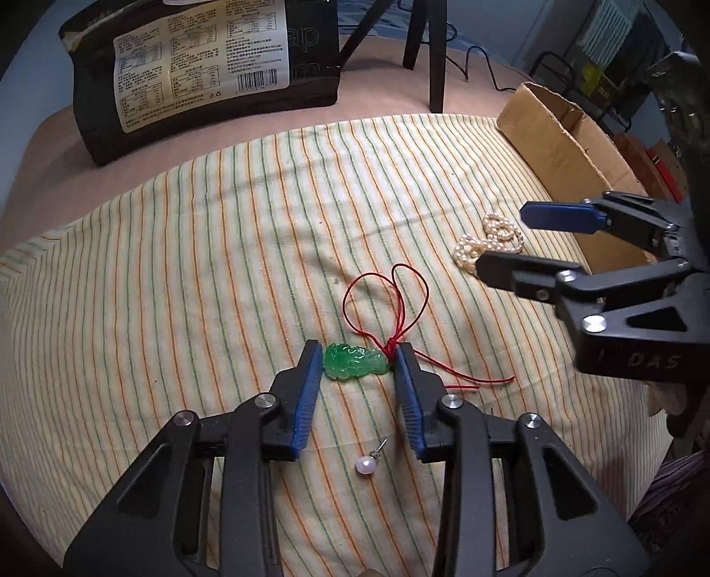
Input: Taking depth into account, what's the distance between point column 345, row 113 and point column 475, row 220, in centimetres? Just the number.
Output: 13.8
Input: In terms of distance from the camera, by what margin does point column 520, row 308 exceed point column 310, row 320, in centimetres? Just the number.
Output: 2.0
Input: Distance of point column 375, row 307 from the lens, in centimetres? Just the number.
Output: 13.2
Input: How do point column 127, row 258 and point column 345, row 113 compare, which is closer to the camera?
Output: point column 127, row 258
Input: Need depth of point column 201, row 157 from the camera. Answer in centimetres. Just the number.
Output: 14.8
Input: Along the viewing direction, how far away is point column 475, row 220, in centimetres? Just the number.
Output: 16.7
